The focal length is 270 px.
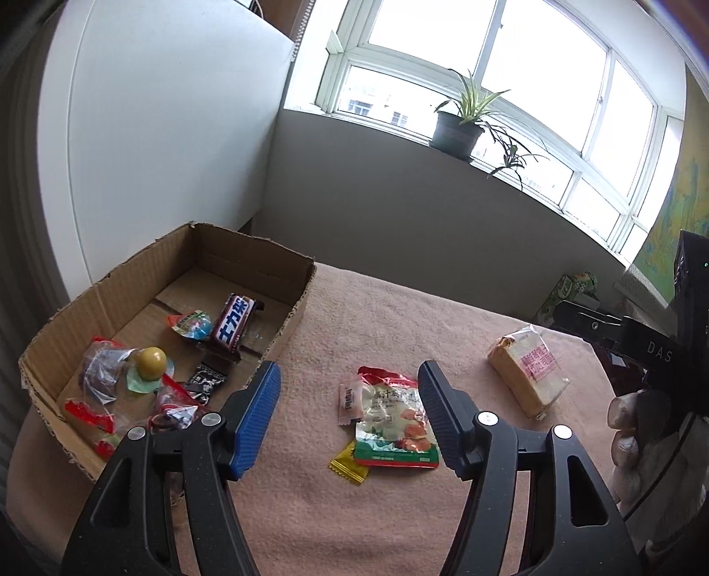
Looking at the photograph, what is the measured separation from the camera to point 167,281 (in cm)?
26.1

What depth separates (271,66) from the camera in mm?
444

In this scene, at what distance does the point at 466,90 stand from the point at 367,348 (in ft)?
2.380

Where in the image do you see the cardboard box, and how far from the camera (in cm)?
(261, 262), 28.7 cm

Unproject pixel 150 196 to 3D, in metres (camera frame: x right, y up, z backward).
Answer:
(-0.267, 0.131, -0.277)

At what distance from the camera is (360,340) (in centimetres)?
29.3

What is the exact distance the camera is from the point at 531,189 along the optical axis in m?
1.324

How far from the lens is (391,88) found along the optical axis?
1136 millimetres

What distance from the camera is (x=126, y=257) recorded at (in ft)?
0.860

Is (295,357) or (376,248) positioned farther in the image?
(376,248)

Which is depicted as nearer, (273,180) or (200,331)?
(200,331)

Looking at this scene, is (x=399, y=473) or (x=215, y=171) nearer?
(x=399, y=473)

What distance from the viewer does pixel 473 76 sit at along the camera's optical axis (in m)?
1.004

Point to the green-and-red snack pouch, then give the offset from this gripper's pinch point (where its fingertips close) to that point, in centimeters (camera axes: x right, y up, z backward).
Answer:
(394, 421), offset (3.8, -7.1, -7.7)

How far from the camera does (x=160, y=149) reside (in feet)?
0.841

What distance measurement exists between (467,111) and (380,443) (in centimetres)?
81.0

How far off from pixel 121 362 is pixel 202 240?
176 millimetres

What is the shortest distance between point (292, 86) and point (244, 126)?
0.854 ft

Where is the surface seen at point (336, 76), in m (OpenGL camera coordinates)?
(-0.063, 1.119, -1.074)
